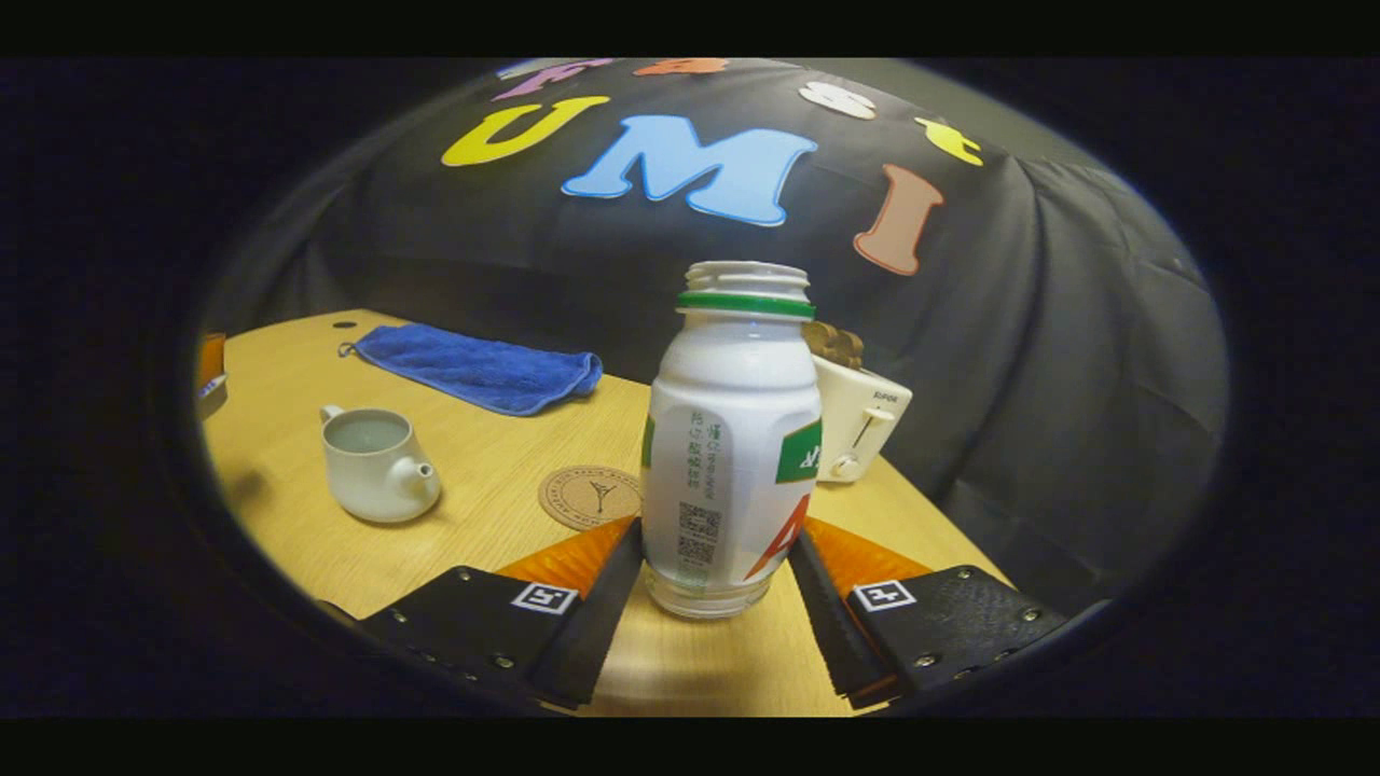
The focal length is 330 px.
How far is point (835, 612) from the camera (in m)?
0.068
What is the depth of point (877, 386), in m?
0.309
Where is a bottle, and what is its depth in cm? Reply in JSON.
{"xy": [730, 438], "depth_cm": 8.9}
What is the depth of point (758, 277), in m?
0.086
